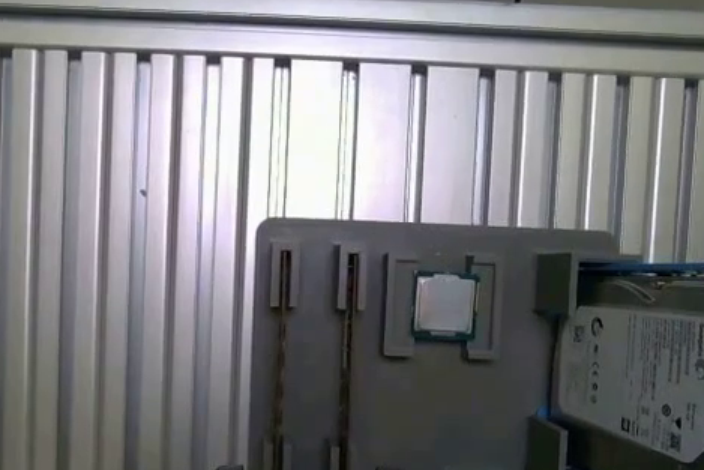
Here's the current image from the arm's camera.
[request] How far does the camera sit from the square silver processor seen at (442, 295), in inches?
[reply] 12.8
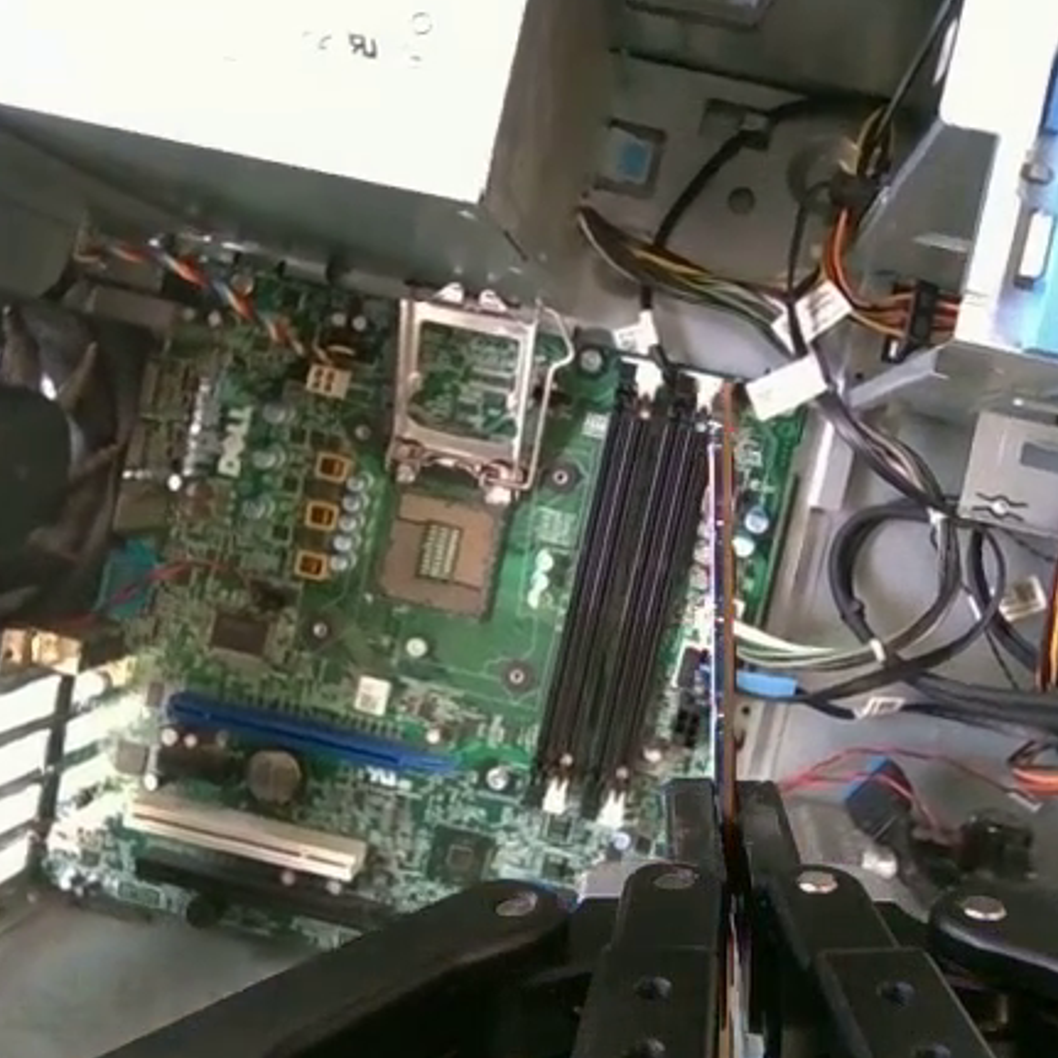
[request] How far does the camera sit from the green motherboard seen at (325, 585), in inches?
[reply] 14.2
